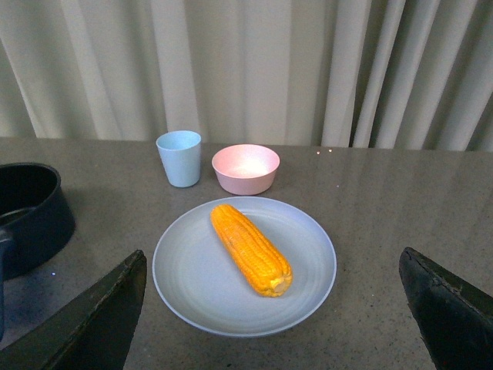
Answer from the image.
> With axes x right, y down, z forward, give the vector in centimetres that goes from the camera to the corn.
(1.8, 8.5, 34.0)
